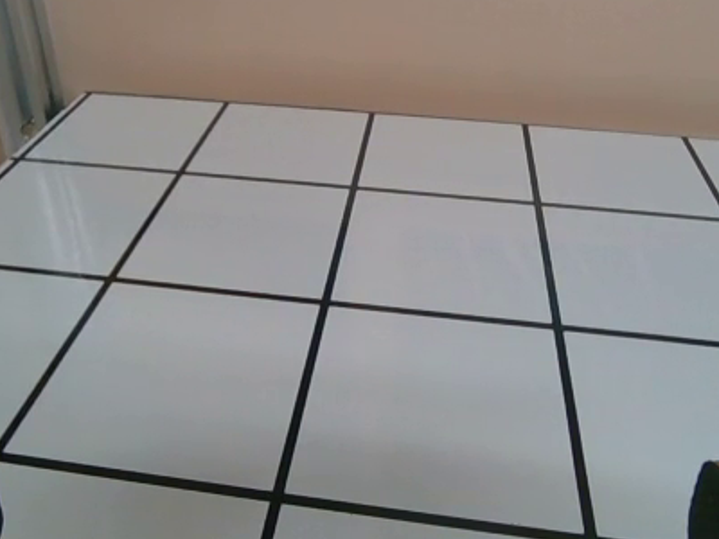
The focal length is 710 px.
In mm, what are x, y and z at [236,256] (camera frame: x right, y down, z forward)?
(-59, -7, 339)

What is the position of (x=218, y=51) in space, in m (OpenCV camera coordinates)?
(-0.098, -0.151, 0.482)

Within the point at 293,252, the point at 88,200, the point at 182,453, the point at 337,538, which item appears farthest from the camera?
the point at 88,200

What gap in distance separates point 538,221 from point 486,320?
0.088 meters

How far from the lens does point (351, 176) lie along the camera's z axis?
0.404 meters

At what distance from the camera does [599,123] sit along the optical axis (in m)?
0.477

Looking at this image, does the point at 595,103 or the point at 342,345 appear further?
the point at 595,103

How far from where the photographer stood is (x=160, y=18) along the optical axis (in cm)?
47.4

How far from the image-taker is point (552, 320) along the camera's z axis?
0.310 meters

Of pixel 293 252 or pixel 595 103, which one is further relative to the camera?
pixel 595 103

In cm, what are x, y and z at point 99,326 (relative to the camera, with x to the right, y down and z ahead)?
(-10.9, 2.4, 29.6)

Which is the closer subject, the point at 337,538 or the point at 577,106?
the point at 337,538

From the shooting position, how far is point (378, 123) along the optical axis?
45.9 cm

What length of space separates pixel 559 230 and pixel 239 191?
0.171 m

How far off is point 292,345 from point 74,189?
176 mm

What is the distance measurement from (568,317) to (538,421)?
6.4 centimetres

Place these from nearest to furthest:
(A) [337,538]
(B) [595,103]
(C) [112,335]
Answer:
(A) [337,538], (C) [112,335], (B) [595,103]

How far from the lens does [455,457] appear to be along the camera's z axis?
25.0 cm

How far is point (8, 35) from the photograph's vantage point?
0.463 m

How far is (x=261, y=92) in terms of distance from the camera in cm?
49.3

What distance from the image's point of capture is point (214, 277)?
0.325 m

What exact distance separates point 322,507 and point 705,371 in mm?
164

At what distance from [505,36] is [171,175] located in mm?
231
